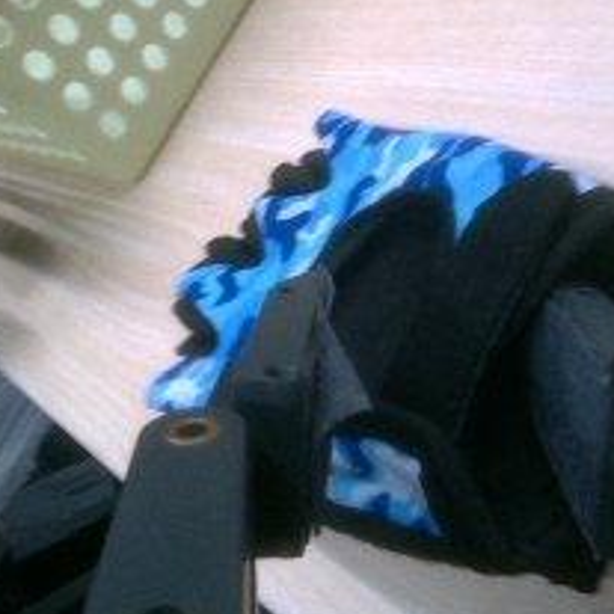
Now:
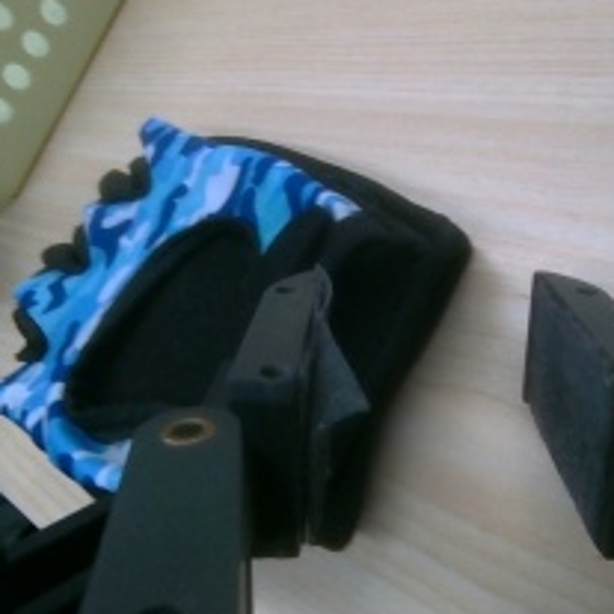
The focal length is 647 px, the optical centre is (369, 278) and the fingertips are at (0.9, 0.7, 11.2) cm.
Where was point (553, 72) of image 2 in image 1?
out of view
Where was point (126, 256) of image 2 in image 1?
[306, 250]
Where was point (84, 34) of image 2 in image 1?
[221, 18]
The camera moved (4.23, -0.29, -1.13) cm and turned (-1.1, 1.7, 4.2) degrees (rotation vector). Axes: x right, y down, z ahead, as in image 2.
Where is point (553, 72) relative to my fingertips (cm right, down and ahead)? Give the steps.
Match in image 1: out of view, so can't triangulate
Depth by eye ≈ 14.7 cm
Right of the camera = (x - centre x) × depth / focal length = (553 - 369) × 14.7 / 647 = 4.2 cm
Down from the camera = (y - centre y) × depth / focal length = (72 - 278) × 14.7 / 647 = -4.7 cm
Offset = (right, down, depth) - fingertips = (4.2, -4.7, 14.7) - (0.9, 0.7, 11.2) = (3.3, -5.4, 3.5) cm
Would the fingertips close on that exact spot? no
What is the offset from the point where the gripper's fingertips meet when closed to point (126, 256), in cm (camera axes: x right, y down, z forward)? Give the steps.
Match in image 1: (306, 250)
Lens distortion: small
Without the rotation = (306, 250) rotated by (1.1, -1.7, -4.2) degrees = (284, 243)
Parallax in x = 284 - 126 = 158 px
Pixels from centre = 284 - 369 = -85 px
Depth = (focal length × move right - pixels from centre × move ahead) / parallax = (647 × 4.23 - (-85) × (-1.13)) / 158 = (2736.81 - 96.05) / 158 = 2640.76 / 158 = 16.7 cm
Right of the camera = (x - centre x) × depth / focal length = (126 - 369) × 16.7 / 647 = -6.3 cm
Down from the camera = (y - centre y) × depth / focal length = (256 - 278) × 16.7 / 647 = -0.6 cm
Offset = (right, down, depth) - fingertips = (-6.3, -0.6, 16.7) - (0.9, 0.7, 11.2) = (-7.2, -1.3, 5.5) cm
Would the fingertips close on that exact spot? no
